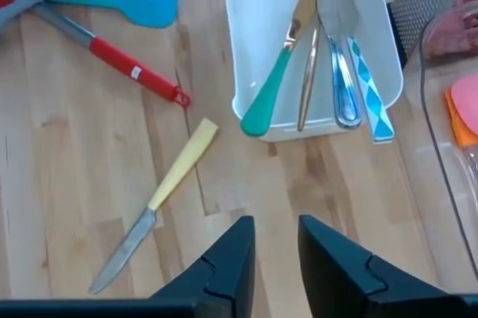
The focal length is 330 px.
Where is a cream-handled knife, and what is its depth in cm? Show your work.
Pixel: (203, 138)
Edges: (97, 292), (212, 122)
Size in pixels = √((212 − 97)² + (292 − 122)²) = 205 px
Physical size ≈ 21.1 cm
Depth = focal length × physical size / size in pixels = 330 × 21.1 / 205 = 34.0 cm
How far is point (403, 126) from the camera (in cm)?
32.9
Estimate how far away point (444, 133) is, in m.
0.324
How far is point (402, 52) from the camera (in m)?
0.322
